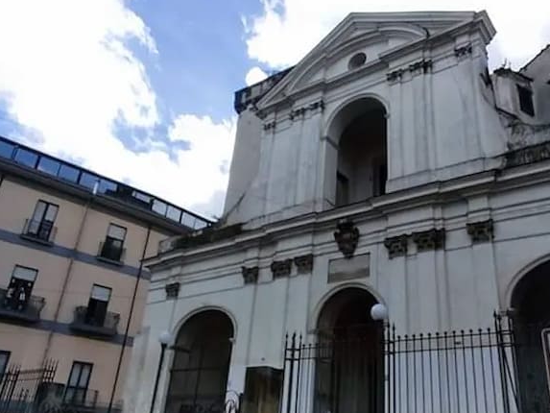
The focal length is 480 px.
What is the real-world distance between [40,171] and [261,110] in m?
13.3

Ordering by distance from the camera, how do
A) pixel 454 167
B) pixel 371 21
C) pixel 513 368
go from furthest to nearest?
pixel 371 21, pixel 454 167, pixel 513 368

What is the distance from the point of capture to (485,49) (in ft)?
42.2

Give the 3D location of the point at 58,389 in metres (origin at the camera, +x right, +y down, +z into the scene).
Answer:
(-4.50, 3.86, 10.73)

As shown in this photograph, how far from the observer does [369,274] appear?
11.9 meters

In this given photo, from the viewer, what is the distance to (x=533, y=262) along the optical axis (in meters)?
9.47

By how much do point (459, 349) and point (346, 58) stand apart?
34.7 feet

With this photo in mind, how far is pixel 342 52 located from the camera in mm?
16244

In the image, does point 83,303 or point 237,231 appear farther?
point 83,303

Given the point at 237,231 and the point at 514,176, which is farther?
the point at 237,231

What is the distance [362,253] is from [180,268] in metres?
7.07

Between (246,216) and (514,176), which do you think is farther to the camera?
(246,216)

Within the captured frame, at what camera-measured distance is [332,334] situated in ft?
40.4

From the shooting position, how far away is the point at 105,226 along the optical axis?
1033 inches

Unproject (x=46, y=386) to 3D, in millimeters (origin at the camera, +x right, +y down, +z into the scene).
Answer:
(-4713, 3776, 10691)

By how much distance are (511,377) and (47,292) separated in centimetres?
2107

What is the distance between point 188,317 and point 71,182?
547 inches

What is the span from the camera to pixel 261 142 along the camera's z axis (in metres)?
17.7

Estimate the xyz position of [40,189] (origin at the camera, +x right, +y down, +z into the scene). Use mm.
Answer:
(-11126, -822, 24633)

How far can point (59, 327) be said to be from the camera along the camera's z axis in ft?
76.8

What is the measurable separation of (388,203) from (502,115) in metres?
3.66

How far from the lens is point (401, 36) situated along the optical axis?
14.7 metres

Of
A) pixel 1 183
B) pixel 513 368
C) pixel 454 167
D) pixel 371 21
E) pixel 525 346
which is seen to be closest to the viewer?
pixel 525 346
